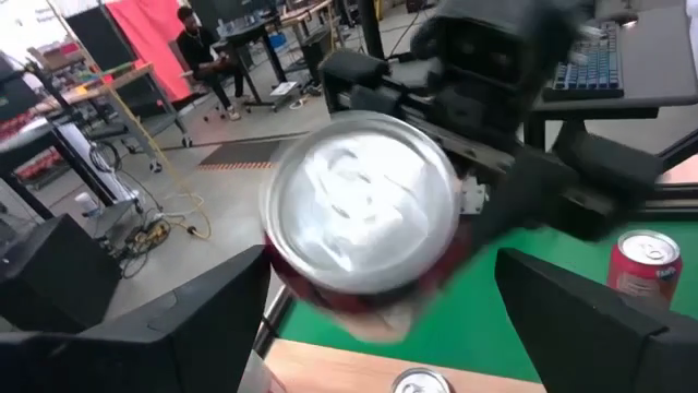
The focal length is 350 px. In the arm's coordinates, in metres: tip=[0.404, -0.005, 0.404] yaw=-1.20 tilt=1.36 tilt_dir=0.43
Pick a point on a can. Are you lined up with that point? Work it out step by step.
Can: at (360, 206)
Going straight down, the gripper lands at: (384, 261)
Offset right in the picture ≈ -0.003 m
Offset up in the picture ≈ 0.004 m
Picture right, in the arm's axes = (cos(yaw), sin(yaw)) = (cos(-1.20), sin(-1.20)) = (0.362, -0.932)
Picture up, in the arm's axes = (-sin(yaw), cos(yaw)) = (0.932, 0.362)
Move = offset right × picture right + offset up × picture up = -0.003 × (0.362, -0.932) + 0.004 × (0.932, 0.362) = (0.003, 0.004) m
Goal = tip + move = (0.404, -0.005) + (0.003, 0.004) = (0.407, -0.001) m
Length of the move = √(0.003² + 0.004²) = 0.005 m
Lined up (within 0.02 m)? 0.005 < 0.02, so yes
